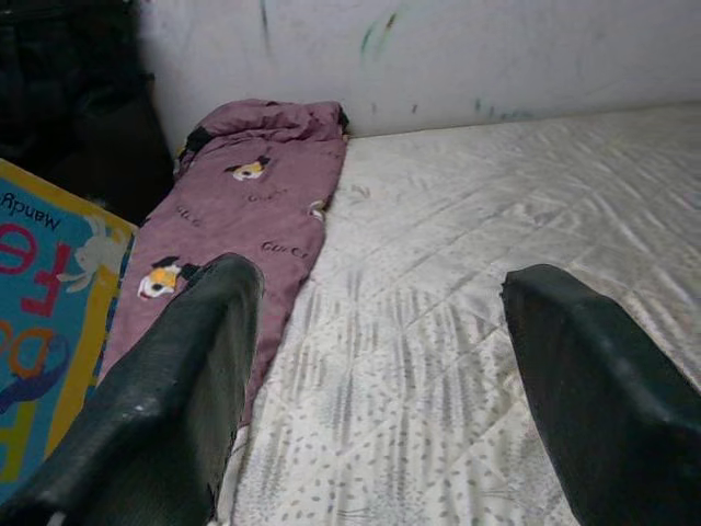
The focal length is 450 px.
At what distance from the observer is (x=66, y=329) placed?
274mm

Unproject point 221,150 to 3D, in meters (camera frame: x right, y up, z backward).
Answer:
(-0.371, 0.315, -1.298)

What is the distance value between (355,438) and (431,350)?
0.165 meters

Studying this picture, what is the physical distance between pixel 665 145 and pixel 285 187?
2.940 ft

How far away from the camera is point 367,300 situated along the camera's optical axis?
0.725 meters

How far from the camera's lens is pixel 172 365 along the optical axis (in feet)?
0.199

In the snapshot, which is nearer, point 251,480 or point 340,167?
point 251,480

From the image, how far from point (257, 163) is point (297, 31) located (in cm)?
39.1

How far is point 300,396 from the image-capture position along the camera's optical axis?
22.96 inches

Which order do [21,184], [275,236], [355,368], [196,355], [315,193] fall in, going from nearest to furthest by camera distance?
1. [196,355]
2. [21,184]
3. [355,368]
4. [275,236]
5. [315,193]

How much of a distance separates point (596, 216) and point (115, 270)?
0.815 meters

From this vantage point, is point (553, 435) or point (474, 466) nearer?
point (553, 435)

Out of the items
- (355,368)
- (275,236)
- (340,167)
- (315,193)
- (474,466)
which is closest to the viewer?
(474,466)

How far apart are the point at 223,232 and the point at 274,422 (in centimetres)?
48.2

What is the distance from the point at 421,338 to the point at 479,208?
384 mm

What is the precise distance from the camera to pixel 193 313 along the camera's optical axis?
7.0 cm

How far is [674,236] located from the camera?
75.3 cm

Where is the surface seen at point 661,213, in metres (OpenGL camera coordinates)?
(0.567, 0.084, -0.813)

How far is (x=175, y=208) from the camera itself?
3.437 feet

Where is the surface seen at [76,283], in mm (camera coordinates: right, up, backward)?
(-173, -15, -283)

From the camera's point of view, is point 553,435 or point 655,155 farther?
point 655,155

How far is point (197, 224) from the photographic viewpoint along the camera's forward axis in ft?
3.208

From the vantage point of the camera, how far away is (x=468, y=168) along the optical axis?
107.8 centimetres
